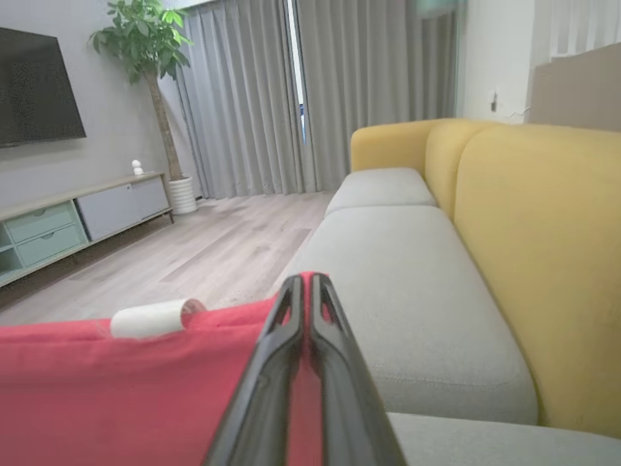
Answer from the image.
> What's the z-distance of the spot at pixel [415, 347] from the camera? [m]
0.577 m, roughly.
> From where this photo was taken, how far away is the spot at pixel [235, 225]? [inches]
The camera is 109.1 in from the spot at pixel [235, 225].
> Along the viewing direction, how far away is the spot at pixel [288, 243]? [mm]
2200 mm.
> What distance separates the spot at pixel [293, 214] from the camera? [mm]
The depth is 2894 mm.
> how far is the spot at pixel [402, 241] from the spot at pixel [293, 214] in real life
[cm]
About 191.1 cm, straight-line.
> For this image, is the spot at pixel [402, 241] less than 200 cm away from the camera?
yes
